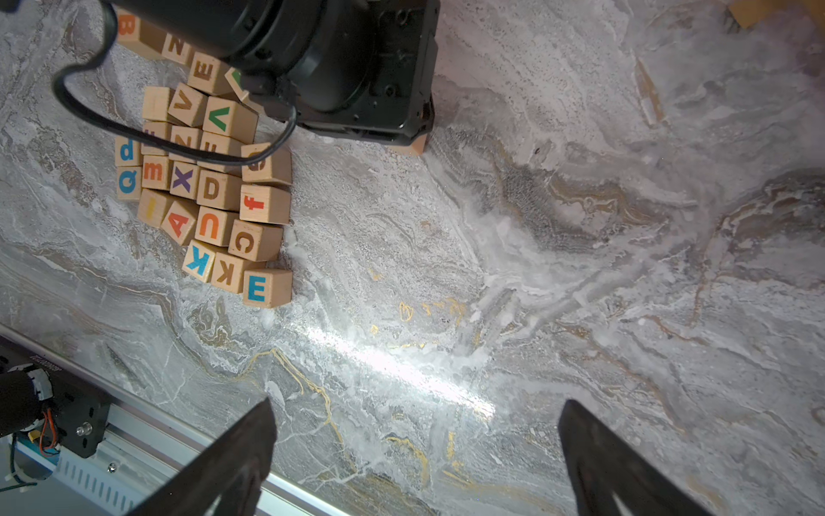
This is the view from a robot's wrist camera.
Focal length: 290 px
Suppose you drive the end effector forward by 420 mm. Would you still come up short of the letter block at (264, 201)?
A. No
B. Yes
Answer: A
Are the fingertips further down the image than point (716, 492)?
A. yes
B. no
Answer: B
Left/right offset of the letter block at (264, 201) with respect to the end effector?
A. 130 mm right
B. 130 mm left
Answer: B
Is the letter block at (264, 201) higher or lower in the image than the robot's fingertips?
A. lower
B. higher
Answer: B
